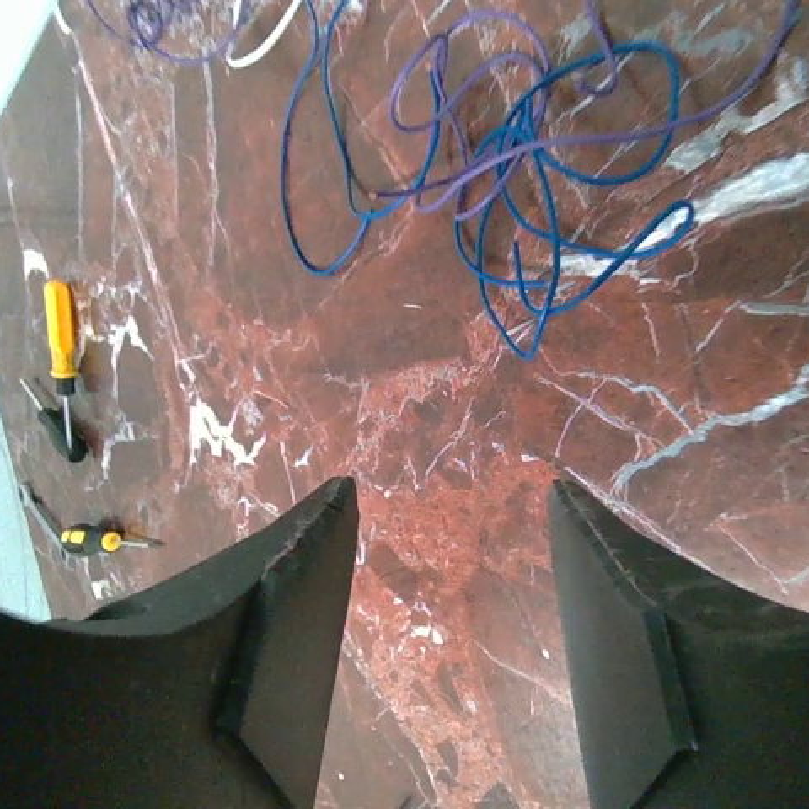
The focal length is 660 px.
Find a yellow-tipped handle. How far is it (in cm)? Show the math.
Pixel: (56, 290)
Edges: (57, 280), (64, 379)
Apparent size = √((64 − 57)² + (379 − 280)²) = 99 px
Real size ≈ 7.5 cm
Distance = focal length × real size ÷ apparent size = 660 × 7.5 ÷ 99 = 50.0 cm
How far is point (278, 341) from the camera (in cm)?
31.8
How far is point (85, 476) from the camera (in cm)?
55.4
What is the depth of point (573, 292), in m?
0.203
